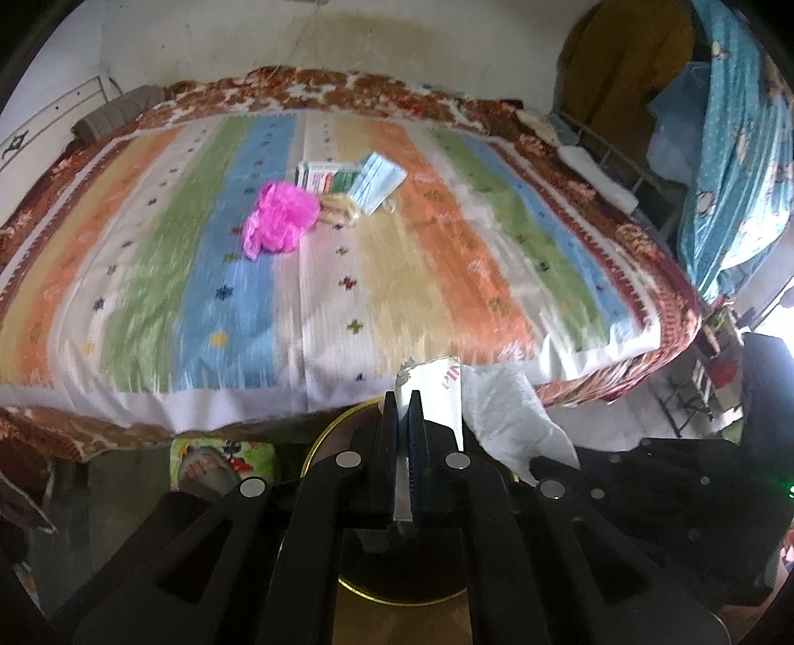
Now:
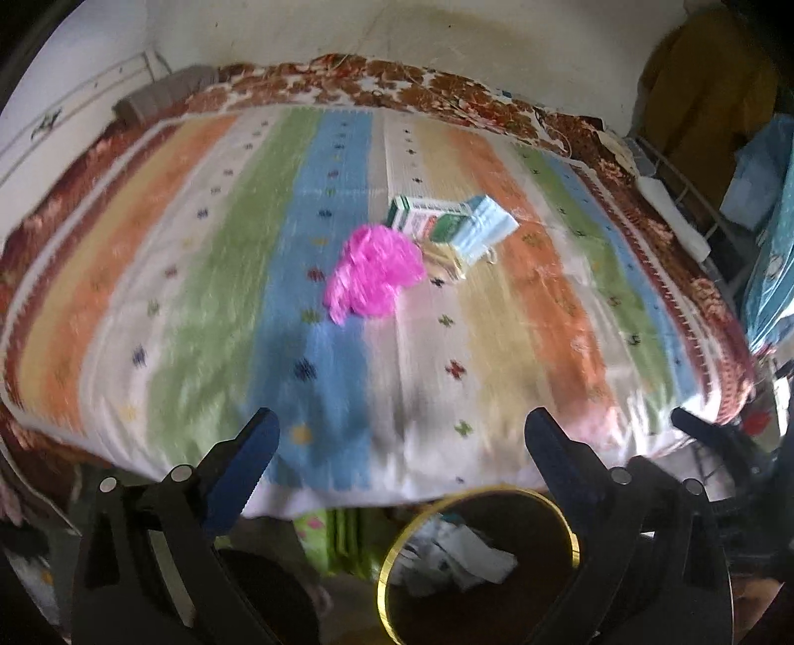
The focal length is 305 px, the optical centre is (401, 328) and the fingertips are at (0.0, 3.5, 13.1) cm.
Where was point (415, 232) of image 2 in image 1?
[316, 189]
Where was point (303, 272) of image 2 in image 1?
[228, 230]
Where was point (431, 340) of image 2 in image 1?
[328, 264]
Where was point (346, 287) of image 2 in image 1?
[256, 227]
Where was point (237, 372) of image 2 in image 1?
[174, 303]
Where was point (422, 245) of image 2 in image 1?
[321, 197]
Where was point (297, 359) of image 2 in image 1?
[219, 286]
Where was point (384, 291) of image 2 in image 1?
[286, 228]
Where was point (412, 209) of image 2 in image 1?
[310, 170]
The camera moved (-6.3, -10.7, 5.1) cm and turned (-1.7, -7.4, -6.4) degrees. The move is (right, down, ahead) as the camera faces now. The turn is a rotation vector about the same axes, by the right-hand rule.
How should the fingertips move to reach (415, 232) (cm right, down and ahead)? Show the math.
Same point in image 1: (316, 189)
Lens distortion: too large to triangulate
Depth ≈ 35.2 cm
Right of the camera ≈ 1.6 cm
Down from the camera ≈ -11.4 cm
Offset = (right, down, depth) − fingertips = (1.6, -11.4, 35.2) − (0.0, 3.5, 13.1) = (1.6, -14.9, 22.1) cm
Between the fingers? no
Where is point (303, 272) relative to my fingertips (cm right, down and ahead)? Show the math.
Same point in image 1: (228, 230)
Lens distortion: too large to triangulate
Depth ≈ 33.3 cm
Right of the camera ≈ -11.2 cm
Down from the camera ≈ -6.4 cm
Offset = (right, down, depth) − fingertips = (-11.2, -6.4, 33.3) − (0.0, 3.5, 13.1) = (-11.2, -9.9, 20.2) cm
Between the fingers? no
